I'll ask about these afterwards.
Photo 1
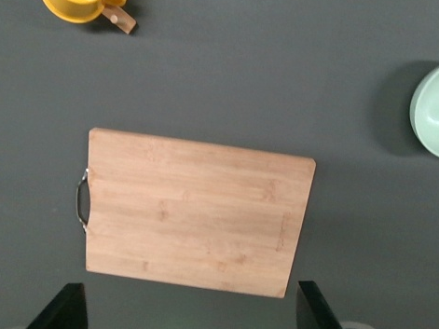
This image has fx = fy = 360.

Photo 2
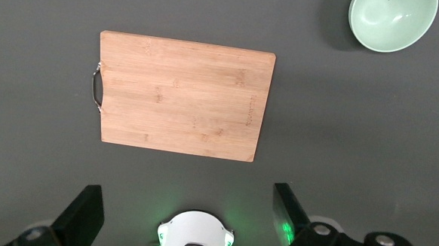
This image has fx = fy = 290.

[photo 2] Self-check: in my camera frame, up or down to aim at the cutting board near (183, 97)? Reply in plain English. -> Up from the camera's view.
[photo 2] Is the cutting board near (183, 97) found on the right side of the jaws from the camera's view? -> No
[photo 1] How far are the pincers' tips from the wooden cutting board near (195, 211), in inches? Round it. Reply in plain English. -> Close to 15 inches.
